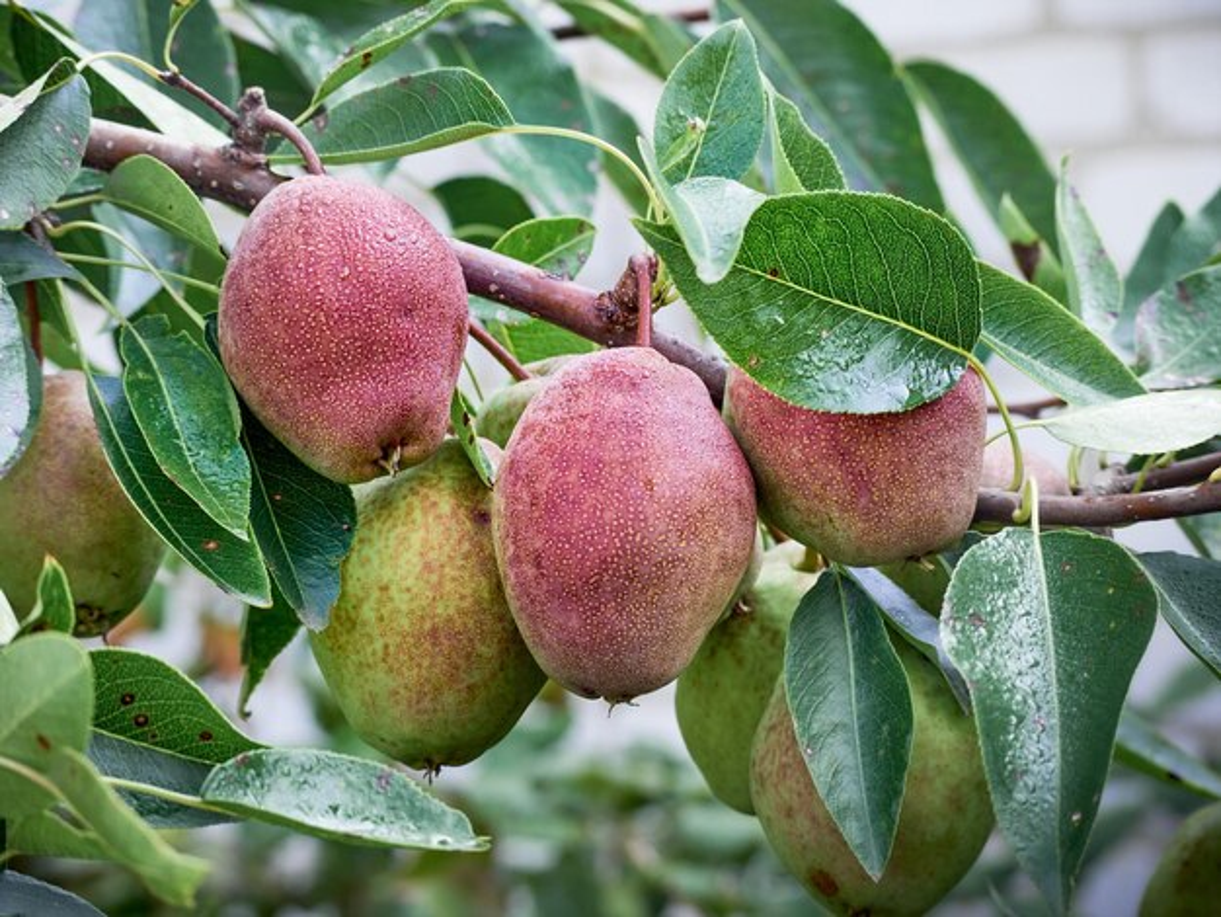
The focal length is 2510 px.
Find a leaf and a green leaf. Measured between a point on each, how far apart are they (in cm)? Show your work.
Leaf: at (841, 301), depth ~ 62.3 cm
Green leaf: at (1048, 681), depth ~ 60.3 cm
Offset across the image ~ 10.4 cm
Depth offset = 62.3 - 60.3 = 2.0 cm
Distance = sqrt(offset across the image**2 + depth offset**2) = sqrt(10.4**2 + 2.0**2) = 10.6 cm
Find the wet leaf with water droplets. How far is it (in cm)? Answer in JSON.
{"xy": [338, 800], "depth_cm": 57.2}
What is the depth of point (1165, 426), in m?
0.634
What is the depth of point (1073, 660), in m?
0.609
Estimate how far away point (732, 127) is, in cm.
65.8
